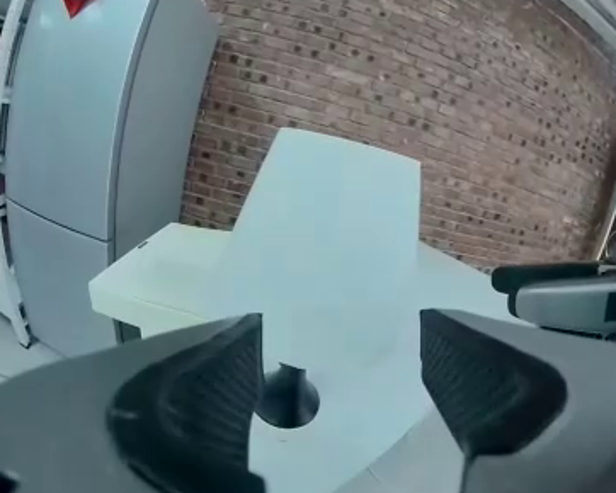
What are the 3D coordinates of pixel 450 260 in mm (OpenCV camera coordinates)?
(643, 87, 1084)

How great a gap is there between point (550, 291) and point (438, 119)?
50.47 inches

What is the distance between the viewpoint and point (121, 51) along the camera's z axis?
1.594 ft

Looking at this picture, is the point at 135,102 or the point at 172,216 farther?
the point at 172,216

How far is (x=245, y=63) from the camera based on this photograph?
100.6cm

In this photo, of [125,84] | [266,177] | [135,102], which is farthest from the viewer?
[135,102]

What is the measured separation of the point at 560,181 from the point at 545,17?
3.631 ft

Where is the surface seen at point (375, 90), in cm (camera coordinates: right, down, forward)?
(30.9, -73.4, 104.3)

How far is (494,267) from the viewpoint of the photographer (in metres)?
1.427

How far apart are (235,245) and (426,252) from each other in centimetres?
107.9

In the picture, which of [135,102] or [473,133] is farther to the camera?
[473,133]

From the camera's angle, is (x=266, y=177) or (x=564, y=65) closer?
(x=266, y=177)

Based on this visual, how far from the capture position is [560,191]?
122.1cm

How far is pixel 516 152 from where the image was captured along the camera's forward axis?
113.3 cm

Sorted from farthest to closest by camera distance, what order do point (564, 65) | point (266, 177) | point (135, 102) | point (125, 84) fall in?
point (564, 65), point (135, 102), point (125, 84), point (266, 177)

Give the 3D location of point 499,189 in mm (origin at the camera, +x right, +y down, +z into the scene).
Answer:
(1108, -292, 1225)

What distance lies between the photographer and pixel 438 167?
3.884ft

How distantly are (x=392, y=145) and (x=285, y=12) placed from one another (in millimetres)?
844

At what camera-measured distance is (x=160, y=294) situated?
1.378ft

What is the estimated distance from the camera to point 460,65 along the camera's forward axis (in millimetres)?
965

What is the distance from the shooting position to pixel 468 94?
40.28 inches

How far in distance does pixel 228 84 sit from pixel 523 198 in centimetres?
179.5

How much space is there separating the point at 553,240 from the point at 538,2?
1650 mm
